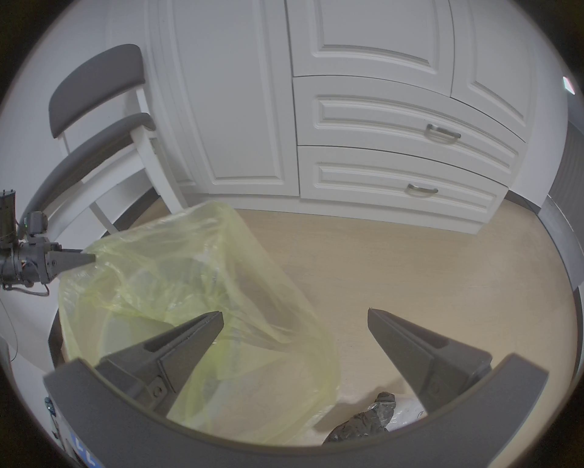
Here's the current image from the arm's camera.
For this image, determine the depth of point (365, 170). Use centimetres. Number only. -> 42
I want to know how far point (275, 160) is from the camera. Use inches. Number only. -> 18
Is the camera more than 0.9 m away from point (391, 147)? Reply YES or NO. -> NO
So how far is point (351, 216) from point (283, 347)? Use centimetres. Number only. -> 47
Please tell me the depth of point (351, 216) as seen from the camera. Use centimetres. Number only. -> 56
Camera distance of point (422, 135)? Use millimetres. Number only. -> 293
